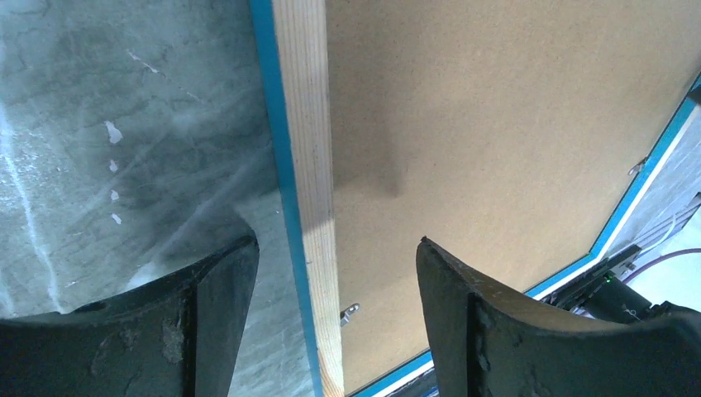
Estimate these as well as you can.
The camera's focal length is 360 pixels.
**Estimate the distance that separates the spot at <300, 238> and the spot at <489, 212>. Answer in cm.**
It comes to 14.2 centimeters.

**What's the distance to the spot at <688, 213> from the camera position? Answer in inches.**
I'd say 23.5 inches.

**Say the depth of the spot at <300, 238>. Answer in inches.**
Looks like 6.2 inches.

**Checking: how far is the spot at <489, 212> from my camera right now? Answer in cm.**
It's 23.9 centimeters away.

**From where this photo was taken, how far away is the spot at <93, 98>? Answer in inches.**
3.7 inches, roughly.

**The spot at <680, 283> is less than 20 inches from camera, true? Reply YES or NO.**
NO.

